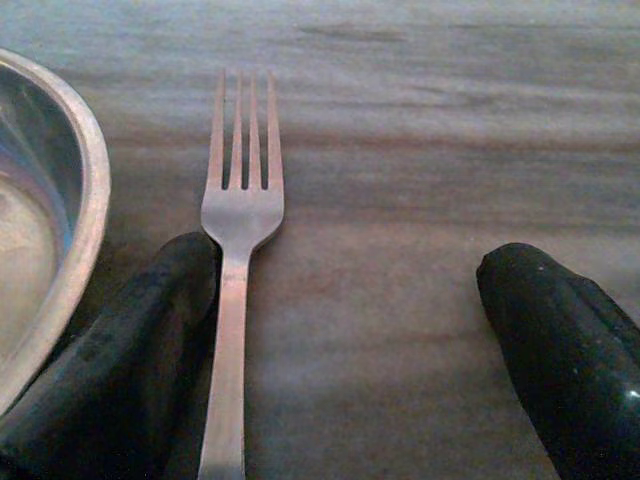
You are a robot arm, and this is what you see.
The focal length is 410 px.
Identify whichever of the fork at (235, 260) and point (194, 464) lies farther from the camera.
fork at (235, 260)

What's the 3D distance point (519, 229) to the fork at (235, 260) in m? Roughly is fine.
0.08

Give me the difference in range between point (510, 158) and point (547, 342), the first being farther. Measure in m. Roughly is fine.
0.06

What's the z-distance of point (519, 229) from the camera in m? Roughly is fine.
0.12

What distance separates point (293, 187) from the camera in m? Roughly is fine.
0.12

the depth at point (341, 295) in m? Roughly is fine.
0.10

